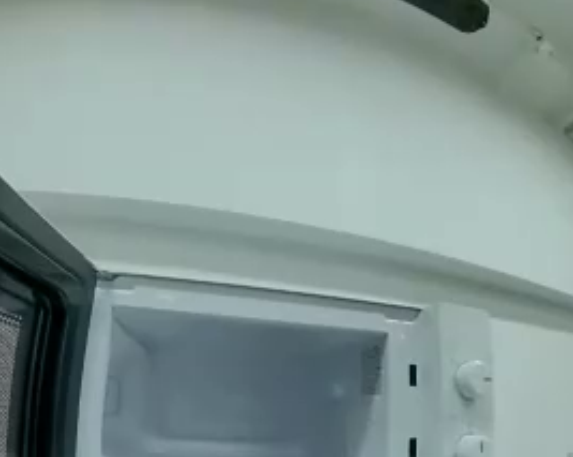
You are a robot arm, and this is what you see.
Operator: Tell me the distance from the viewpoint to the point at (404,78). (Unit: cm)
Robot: about 169.3 cm
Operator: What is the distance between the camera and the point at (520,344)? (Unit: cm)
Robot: about 129.4 cm
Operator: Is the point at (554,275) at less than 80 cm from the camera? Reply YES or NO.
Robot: NO
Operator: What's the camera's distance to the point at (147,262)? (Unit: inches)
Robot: about 40.1 in
